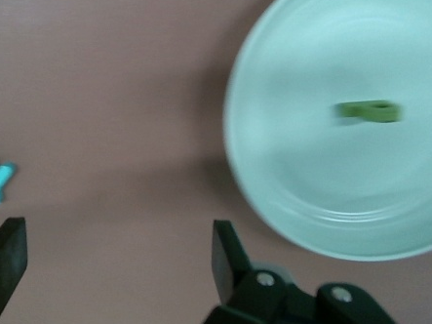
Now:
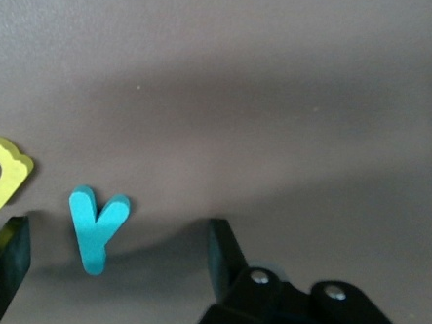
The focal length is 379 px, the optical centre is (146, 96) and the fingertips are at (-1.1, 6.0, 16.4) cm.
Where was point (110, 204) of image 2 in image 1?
[0, 167]
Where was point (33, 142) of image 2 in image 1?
out of view
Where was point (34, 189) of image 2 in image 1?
out of view
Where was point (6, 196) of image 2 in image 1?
out of view
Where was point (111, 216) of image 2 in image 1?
[0, 173]
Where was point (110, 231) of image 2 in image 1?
out of view
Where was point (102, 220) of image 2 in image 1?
out of view
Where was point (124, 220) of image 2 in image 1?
[9, 176]
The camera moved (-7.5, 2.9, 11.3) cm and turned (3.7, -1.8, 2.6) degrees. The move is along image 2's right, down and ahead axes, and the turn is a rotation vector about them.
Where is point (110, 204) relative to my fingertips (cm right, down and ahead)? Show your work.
Match in image 1: (0, 167)
Lens distortion: small
Without the rotation = (0, 167) rotated by (-3.7, 1.8, -2.6) degrees = (15, 198)
Shift in x = 15 − 110 = -95 px
Pixels from centre = 15 − 146 = -131 px
Depth = (focal length × move right − pixels from centre × move ahead) ÷ shift = (379 × (-7.5) − (-131) × 11.3) ÷ (-95) = (-2842.5 − (-1480.3)) ÷ (-95) = -1362.2 ÷ (-95) = 14.3 cm
Right of the camera = (x − centre x) × depth ÷ focal length = (110 − 146) × 14.3 ÷ 379 = -1.4 cm
Down from the camera = (y − centre y) × depth ÷ focal length = (204 − 96) × 14.3 ÷ 379 = 4.1 cm
From the fingertips = (right, down, depth) − fingertips = (-1.4, 4.1, 14.3) − (-1.1, 6.0, 16.4) = (-0.3, -1.9, -2.1) cm
Would the fingertips close on that exact spot? no
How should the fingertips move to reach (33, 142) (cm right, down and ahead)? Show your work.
Match in image 1: out of view, so can't triangulate
Depth ≈ 15.1 cm
Right of the camera = (x − centre x) × depth ÷ focal length = (33 − 146) × 15.1 ÷ 379 = -4.5 cm
Down from the camera = (y − centre y) × depth ÷ focal length = (142 − 96) × 15.1 ÷ 379 = 1.8 cm
From the fingertips = (right, down, depth) − fingertips = (-4.5, 1.8, 15.1) − (-1.1, 6.0, 16.4) = (-3.4, -4.2, -1.3) cm
Would the fingertips close on that exact spot? no
